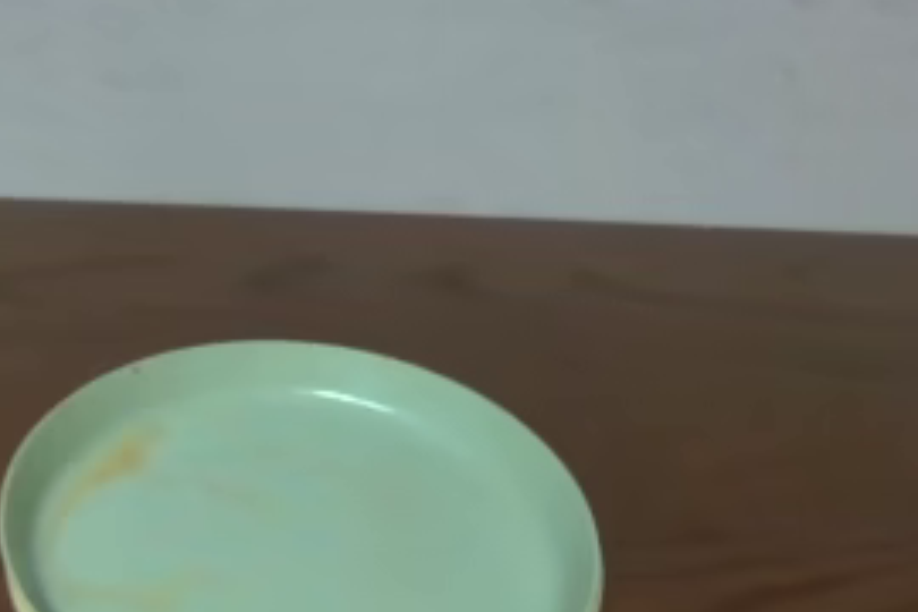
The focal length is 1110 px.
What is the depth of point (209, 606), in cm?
32.9
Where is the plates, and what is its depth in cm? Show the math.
Pixel: (300, 555)
Edges: (5, 562), (603, 562)
Apparent size = 603 - 5 = 598 px
Physical size ≈ 17.9 cm
Depth = focal length * physical size / apparent size = 1110 * 17.9 / 598 = 33.2 cm
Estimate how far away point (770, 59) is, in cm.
56.8
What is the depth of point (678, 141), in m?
0.59
